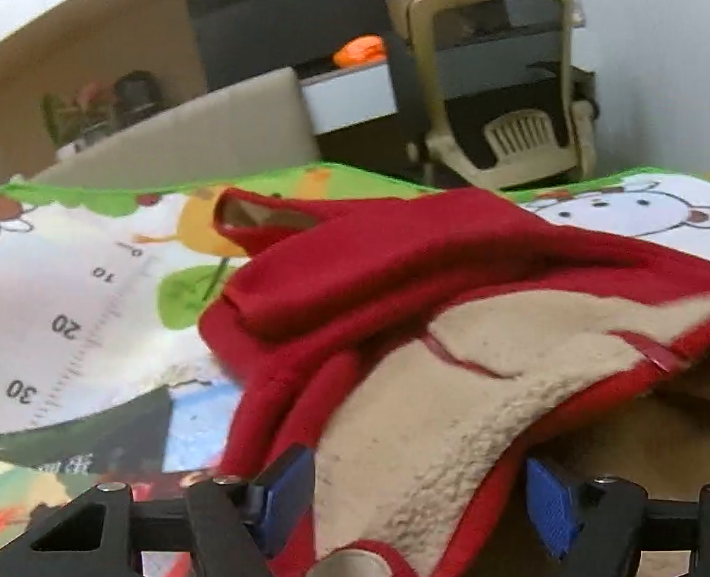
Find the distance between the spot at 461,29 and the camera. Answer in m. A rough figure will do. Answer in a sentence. The spot at 461,29 has a depth from the camera of 1.08 m.
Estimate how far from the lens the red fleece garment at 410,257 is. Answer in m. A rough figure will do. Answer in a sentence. Along the camera's viewing axis, the red fleece garment at 410,257 is 0.34 m out.
